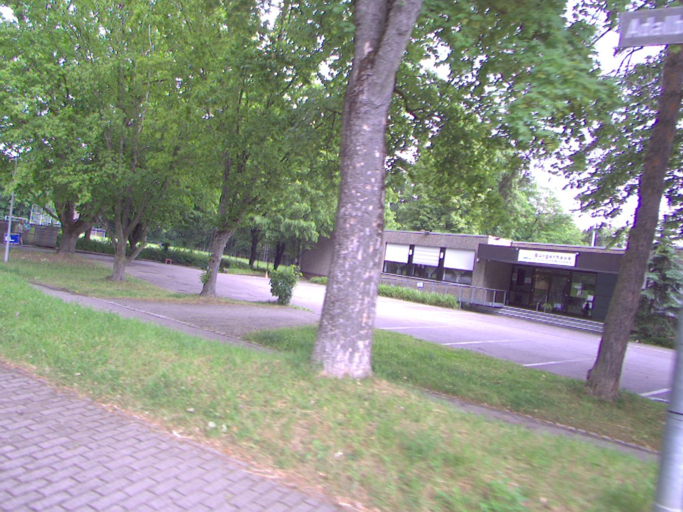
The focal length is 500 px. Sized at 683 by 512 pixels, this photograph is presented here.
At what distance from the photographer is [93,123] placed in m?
15.6

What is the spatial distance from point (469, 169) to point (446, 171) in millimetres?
1243

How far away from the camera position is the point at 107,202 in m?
17.3

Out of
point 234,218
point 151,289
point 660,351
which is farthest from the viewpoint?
point 660,351

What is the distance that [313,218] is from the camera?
38.1 meters

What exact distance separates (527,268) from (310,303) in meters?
17.3

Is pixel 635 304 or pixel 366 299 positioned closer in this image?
pixel 366 299

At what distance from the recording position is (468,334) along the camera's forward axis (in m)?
18.3

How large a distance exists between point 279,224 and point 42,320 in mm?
32812

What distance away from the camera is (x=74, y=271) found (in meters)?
20.6

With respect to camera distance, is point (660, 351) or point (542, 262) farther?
point (542, 262)

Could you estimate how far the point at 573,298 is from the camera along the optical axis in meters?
35.7

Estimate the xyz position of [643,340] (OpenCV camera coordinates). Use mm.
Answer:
(12873, 3507, 22319)

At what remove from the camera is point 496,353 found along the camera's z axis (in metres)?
14.8

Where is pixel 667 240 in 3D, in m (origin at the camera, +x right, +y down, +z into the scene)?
(9.18, -0.41, 14.85)

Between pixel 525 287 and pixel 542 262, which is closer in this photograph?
pixel 542 262

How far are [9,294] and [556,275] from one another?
28854 millimetres

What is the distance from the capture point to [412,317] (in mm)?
22180

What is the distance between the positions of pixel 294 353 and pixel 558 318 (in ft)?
65.5

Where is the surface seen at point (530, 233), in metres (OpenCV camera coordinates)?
(28.73, -3.32, 78.68)

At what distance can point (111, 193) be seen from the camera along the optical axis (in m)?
16.4

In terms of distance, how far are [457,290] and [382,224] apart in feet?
88.7

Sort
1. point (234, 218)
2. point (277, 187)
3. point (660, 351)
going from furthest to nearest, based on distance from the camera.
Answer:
point (660, 351)
point (234, 218)
point (277, 187)
